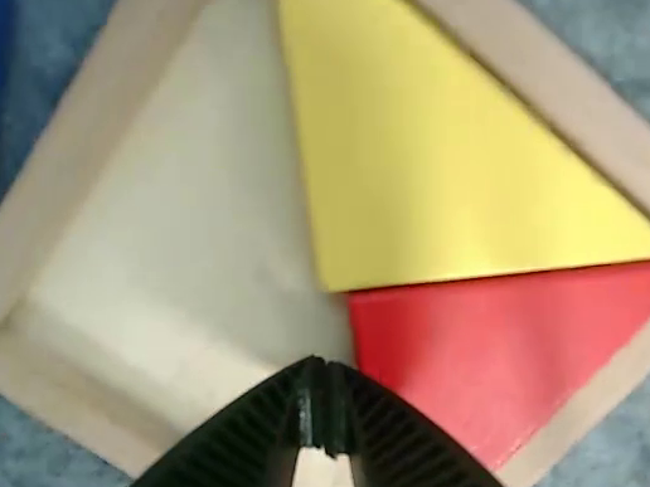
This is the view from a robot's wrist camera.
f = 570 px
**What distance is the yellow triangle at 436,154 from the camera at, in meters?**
About 0.102 meters

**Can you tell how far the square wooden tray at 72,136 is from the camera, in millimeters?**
About 109 millimeters

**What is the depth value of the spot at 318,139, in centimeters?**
About 10.3 centimeters

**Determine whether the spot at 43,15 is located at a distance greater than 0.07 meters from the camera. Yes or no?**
Yes

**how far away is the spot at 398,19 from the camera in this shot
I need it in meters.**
About 0.097 meters

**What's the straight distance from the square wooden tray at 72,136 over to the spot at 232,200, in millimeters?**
About 31 millimeters

